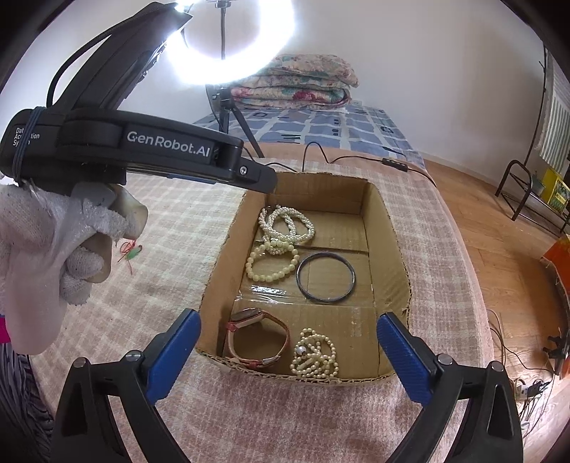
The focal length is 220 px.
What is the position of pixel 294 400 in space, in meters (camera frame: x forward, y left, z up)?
(0.162, -0.007, -0.137)

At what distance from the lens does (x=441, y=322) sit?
0.205m

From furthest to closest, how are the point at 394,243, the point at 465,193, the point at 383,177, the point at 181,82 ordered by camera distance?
the point at 465,193
the point at 181,82
the point at 383,177
the point at 394,243

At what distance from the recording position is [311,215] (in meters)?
0.327

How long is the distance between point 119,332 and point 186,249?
0.152 m

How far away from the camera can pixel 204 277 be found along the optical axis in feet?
0.845

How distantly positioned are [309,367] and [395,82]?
166.4 cm

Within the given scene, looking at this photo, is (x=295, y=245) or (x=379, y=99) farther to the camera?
(x=379, y=99)

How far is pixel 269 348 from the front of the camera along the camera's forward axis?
0.194 metres

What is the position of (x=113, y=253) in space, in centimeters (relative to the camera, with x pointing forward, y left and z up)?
(28.5, 29.3, -1.0)

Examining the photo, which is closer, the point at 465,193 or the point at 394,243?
the point at 394,243

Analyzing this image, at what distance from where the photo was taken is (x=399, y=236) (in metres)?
0.303

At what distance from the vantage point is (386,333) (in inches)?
3.84

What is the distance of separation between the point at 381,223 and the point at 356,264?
0.061 metres

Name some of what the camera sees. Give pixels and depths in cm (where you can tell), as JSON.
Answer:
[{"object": "white pearl necklace", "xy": [288, 222]}, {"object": "cream bead bracelet", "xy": [272, 263]}, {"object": "pink-and-cream checked blanket", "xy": [185, 228], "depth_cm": 32.2}, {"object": "brown cardboard box", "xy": [386, 228], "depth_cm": 23.5}, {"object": "dark bangle", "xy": [326, 278]}, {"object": "pink-strapped watch", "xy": [258, 338], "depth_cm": 20.1}]

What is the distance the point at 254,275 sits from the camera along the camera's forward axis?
0.826ft

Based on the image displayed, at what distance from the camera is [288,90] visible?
2.995ft

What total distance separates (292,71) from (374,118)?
49.5 centimetres
